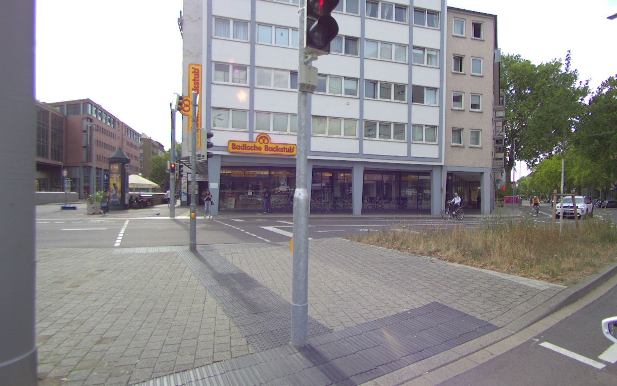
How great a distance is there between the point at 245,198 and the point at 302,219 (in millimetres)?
26476

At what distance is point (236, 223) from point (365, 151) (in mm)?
12450

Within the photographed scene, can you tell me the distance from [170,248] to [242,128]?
44.6 ft

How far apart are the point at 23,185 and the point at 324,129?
20441 millimetres

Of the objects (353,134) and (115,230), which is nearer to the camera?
(115,230)

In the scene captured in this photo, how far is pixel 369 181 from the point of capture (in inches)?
1128

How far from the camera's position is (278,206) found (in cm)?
2379

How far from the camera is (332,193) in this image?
1099 inches

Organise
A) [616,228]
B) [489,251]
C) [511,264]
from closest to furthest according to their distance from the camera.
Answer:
[511,264] → [489,251] → [616,228]

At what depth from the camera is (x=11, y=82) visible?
7.20 ft

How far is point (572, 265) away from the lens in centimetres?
570

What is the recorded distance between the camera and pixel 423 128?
24.2 m

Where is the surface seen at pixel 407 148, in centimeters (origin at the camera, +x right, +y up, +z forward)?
(721, 337, 2359)

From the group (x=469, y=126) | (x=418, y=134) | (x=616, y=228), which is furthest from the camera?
(x=469, y=126)

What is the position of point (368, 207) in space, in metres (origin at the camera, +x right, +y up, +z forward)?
(4.41, -0.93, 24.28)

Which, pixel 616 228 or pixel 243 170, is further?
pixel 243 170

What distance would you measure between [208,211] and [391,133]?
13936mm

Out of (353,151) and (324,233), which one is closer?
(324,233)

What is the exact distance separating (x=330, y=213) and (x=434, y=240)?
1219 centimetres

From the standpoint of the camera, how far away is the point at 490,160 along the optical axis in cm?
3095

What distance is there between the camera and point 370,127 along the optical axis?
23239mm

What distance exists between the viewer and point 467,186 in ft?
145

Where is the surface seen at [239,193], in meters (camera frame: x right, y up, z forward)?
(-6.51, 0.15, 28.76)
